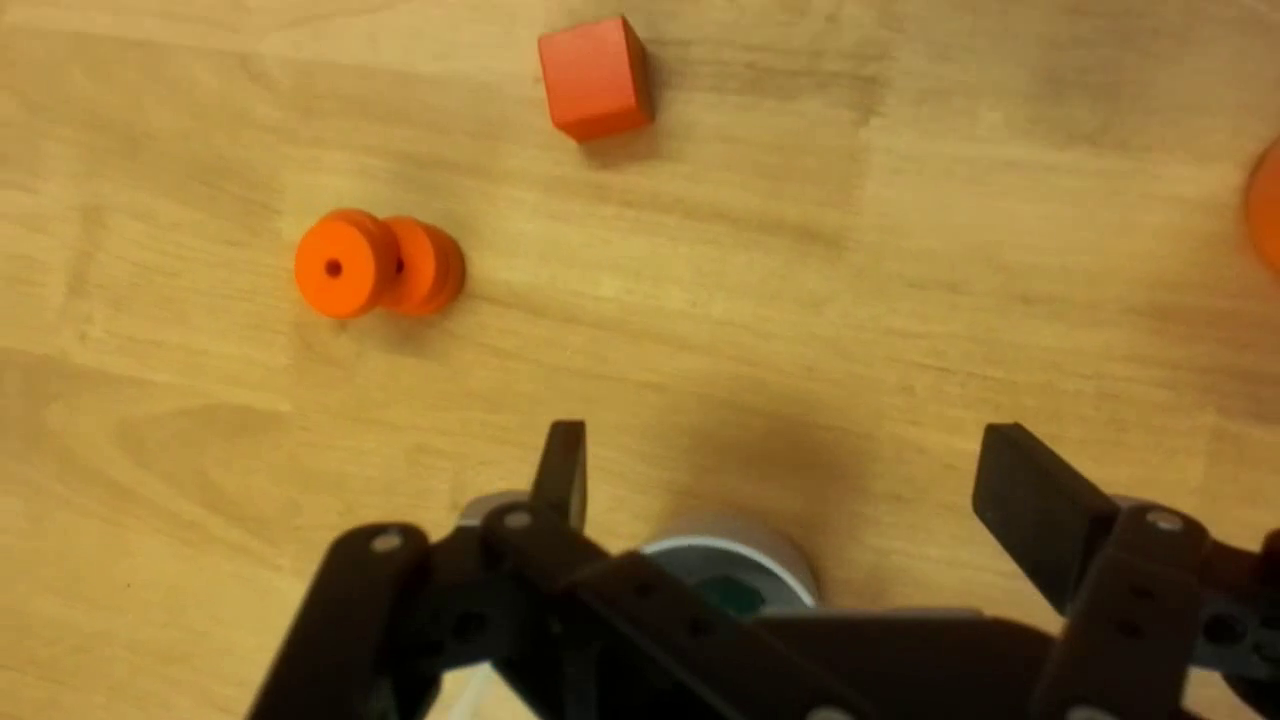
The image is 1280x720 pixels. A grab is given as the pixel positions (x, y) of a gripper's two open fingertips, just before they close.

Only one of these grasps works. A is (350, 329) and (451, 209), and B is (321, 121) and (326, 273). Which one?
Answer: A

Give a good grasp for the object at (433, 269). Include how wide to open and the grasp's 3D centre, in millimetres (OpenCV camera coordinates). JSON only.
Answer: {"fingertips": [[396, 342], [398, 189]], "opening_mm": 62, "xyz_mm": [-101, -40, 301]}

